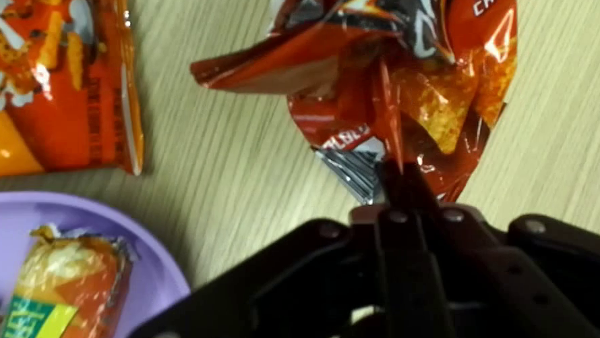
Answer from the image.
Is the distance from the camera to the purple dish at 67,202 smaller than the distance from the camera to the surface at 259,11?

yes

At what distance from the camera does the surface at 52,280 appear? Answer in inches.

7.6 inches

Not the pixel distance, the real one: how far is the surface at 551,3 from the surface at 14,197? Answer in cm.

25.5 centimeters

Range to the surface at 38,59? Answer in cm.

17.7 centimeters

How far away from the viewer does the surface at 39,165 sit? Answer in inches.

7.5 inches

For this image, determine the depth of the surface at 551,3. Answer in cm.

24.1 centimeters

